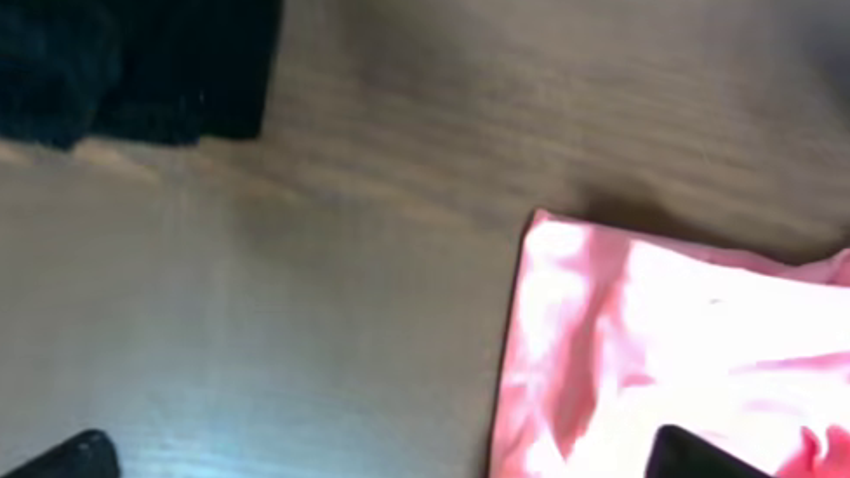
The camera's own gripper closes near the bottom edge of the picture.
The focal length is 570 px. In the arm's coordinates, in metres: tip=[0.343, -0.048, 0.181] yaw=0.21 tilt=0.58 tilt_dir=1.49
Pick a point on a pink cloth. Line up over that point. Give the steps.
Pink cloth: pixel (723, 343)
Spot straight below the gripper: (298, 359)
Error right in the image ≈ 0.193 m
Error up in the image ≈ 0.011 m
Image right, in the arm's axes = (cos(yaw), sin(yaw)) = (cos(0.21), sin(0.21)) = (0.978, 0.208)
Image up, in the arm's axes = (-sin(yaw), cos(yaw)) = (-0.208, 0.978)
Move = error right · image right + error up · image up = 0.193 · (0.978, 0.208) + 0.011 · (-0.208, 0.978) = (0.186, 0.051) m
Target = tip + move = (0.343, -0.048) + (0.186, 0.051) = (0.529, 0.003) m
Length of the move = √(0.186² + 0.051²) = 0.193 m
Lined up before the move (within 0.02 m)? 0.193 ≥ 0.02, so no
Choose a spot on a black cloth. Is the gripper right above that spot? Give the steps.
Black cloth: pixel (44, 44)
Spot straight below the gripper: (298, 359)
Error right in the image ≈ -0.112 m
Error up in the image ≈ 0.133 m
Image right, in the arm's axes = (cos(yaw), sin(yaw)) = (cos(0.21), sin(0.21)) = (0.978, 0.208)
Image up, in the arm's axes = (-sin(yaw), cos(yaw)) = (-0.208, 0.978)
Move = error right · image right + error up · image up = -0.112 · (0.978, 0.208) + 0.133 · (-0.208, 0.978) = (-0.137, 0.107) m
Target = tip + move = (0.343, -0.048) + (-0.137, 0.107) = (0.206, 0.059) m
Length of the move = √((-0.137)² + 0.107²) = 0.174 m
Lined up (within 0.02 m)? 0.174 ≥ 0.02, so no
